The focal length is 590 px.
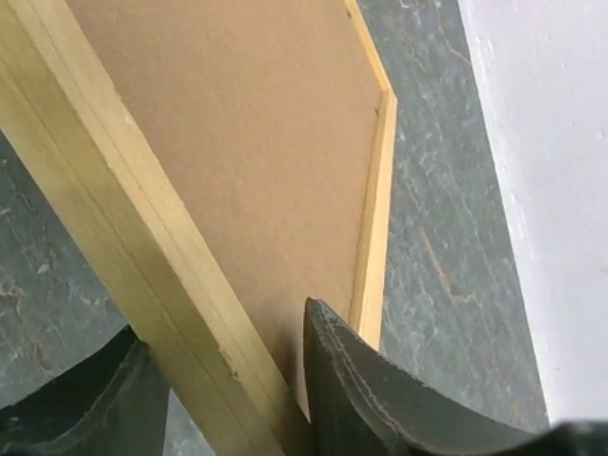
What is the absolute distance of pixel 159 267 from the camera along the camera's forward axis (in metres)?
0.10

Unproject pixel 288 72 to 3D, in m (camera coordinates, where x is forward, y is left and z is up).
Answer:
(0.226, 0.006, 0.059)

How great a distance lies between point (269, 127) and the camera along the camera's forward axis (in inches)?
7.48

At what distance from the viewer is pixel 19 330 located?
10.26 inches

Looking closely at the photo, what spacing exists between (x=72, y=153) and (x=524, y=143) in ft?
2.01

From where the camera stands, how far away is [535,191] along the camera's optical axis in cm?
64.9

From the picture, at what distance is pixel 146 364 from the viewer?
104mm

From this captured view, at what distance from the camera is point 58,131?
0.10 meters

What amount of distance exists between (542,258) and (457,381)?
198 mm

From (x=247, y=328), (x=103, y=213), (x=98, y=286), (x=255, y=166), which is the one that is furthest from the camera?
(x=98, y=286)

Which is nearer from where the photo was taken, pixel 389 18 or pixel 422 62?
pixel 389 18

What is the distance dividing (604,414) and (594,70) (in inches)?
14.40

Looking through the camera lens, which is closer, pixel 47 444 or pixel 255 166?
pixel 47 444

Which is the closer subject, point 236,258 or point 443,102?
point 236,258

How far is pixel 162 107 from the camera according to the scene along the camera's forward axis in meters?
0.13

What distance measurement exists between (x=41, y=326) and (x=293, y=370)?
17.3 cm

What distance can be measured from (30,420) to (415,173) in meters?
0.48

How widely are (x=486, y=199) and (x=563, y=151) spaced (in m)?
0.09

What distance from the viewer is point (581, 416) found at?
69.2 cm

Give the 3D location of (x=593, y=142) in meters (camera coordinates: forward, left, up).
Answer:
(0.604, -0.277, 0.082)

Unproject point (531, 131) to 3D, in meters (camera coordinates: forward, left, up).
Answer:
(0.634, -0.230, 0.098)

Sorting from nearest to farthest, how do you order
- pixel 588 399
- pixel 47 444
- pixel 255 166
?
pixel 47 444
pixel 255 166
pixel 588 399

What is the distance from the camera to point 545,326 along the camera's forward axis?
686 mm
